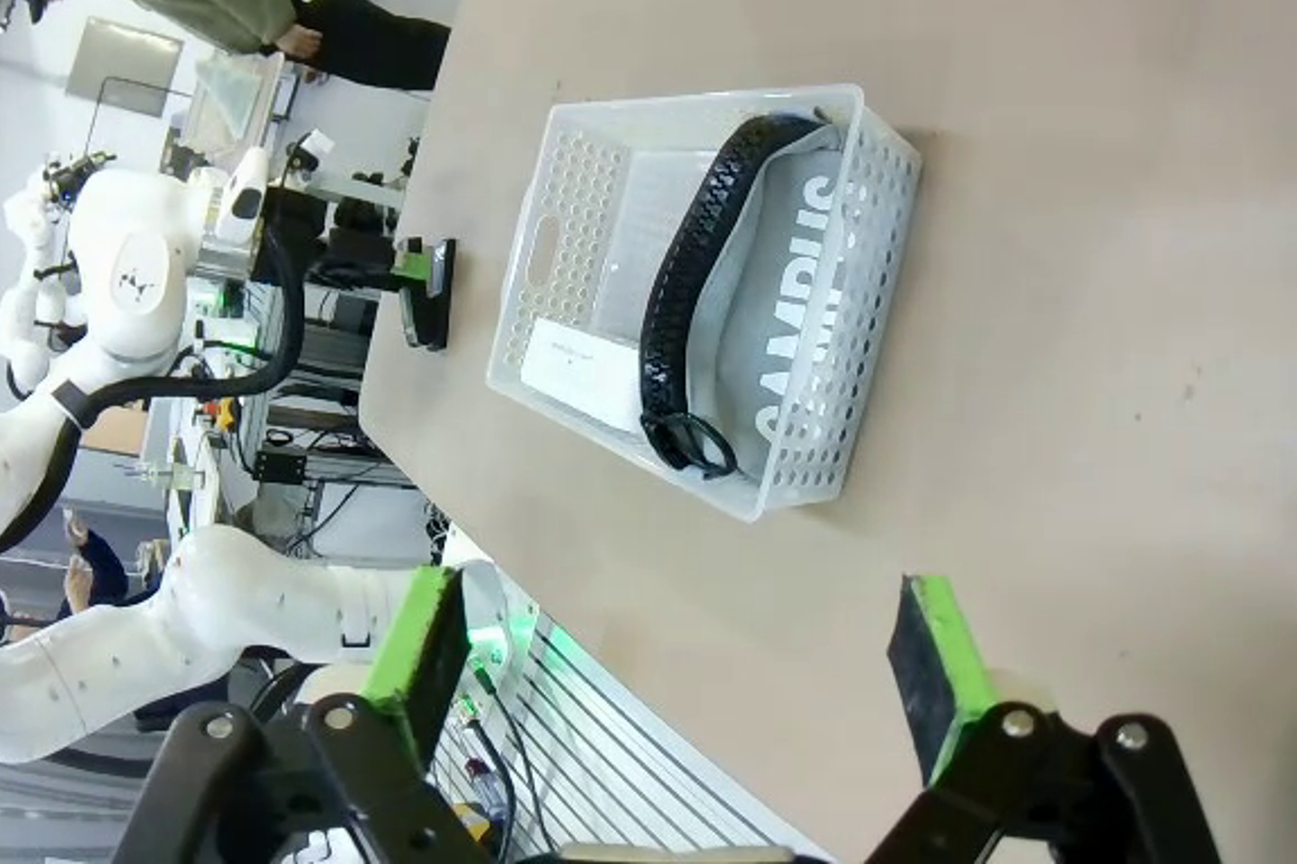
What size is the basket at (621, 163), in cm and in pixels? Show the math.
Physical span: about 21.0 cm
Edges: (653, 472), (747, 91)
Apparent span = sqrt((747 - 653)^2 + (472 - 91)^2) = 392 px
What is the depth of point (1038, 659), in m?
0.318
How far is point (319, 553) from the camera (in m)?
2.356
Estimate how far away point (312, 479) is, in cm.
228.4
